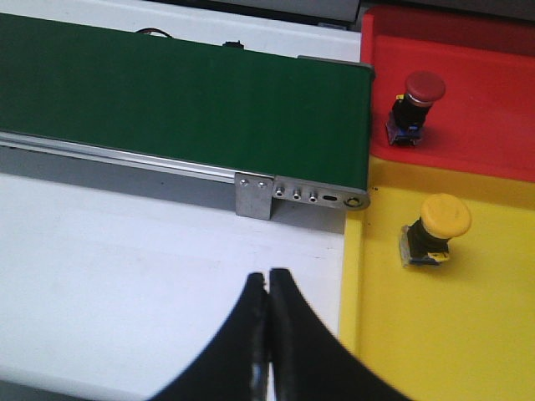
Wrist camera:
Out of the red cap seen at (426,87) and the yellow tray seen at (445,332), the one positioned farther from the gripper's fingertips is the red cap.
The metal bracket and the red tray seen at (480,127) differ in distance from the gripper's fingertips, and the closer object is the metal bracket.
